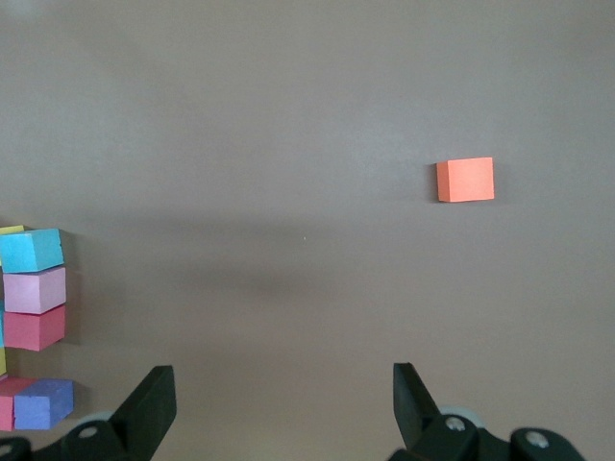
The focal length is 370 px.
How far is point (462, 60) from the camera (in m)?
0.554
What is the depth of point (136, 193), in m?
0.614
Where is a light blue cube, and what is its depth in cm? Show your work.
Location: (31, 250)
Edges: (28, 230), (33, 271)
Size in pixels = sqrt((33 - 28)^2 + (271 - 230)^2) = 41 px
Real size ≈ 6.5 cm
Distance from the camera = focal length * real size / size in pixels = 370 * 6.5 / 41 = 58.7 cm
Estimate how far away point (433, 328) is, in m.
0.610
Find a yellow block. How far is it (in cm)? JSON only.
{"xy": [12, 230], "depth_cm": 61.8}
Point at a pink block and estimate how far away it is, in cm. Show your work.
Location: (31, 293)
Edges: (34, 273), (36, 313)
Size in pixels = sqrt((36 - 34)^2 + (313 - 273)^2) = 40 px
Real size ≈ 6.5 cm
Distance from the camera = focal length * real size / size in pixels = 370 * 6.5 / 40 = 60.1 cm
